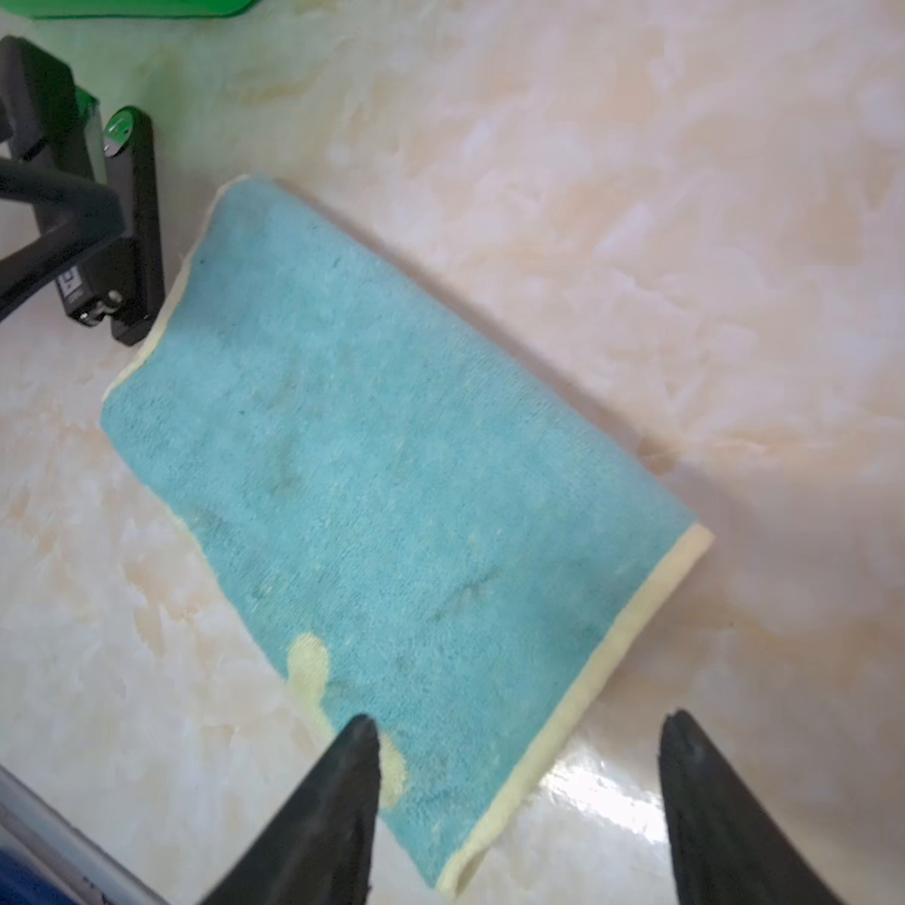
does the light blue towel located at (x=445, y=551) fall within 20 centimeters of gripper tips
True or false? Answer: true
